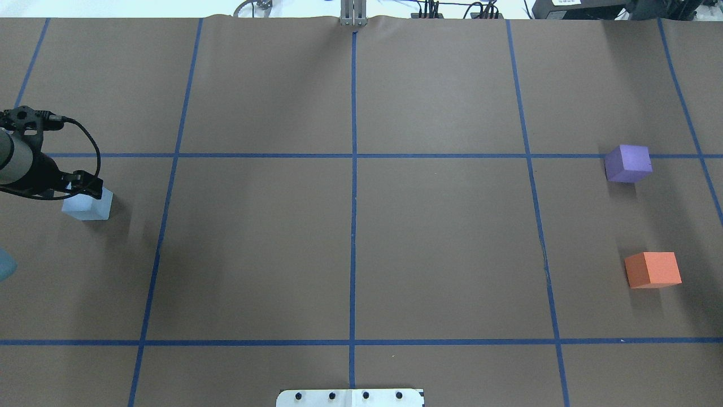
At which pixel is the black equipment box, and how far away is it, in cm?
(613, 10), 115.4 cm
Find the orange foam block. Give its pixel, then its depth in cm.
(645, 271), 76.7 cm
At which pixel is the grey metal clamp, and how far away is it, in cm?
(265, 5), 118.5 cm
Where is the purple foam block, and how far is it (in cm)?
(631, 164), 83.2 cm
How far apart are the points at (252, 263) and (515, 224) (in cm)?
56.2
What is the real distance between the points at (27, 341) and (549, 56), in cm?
130.5
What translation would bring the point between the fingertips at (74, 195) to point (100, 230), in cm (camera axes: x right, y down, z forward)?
0.9, 7.3, 6.1
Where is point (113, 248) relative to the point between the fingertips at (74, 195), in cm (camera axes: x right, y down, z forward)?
4.1, 10.9, 5.3
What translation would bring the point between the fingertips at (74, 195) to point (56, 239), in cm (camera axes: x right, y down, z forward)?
-7.9, 9.1, 5.7
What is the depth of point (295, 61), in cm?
99.1
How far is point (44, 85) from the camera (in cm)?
94.9
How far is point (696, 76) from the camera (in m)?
0.99
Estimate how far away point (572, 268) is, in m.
0.82
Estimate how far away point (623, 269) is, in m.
0.82
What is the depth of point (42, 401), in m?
0.71
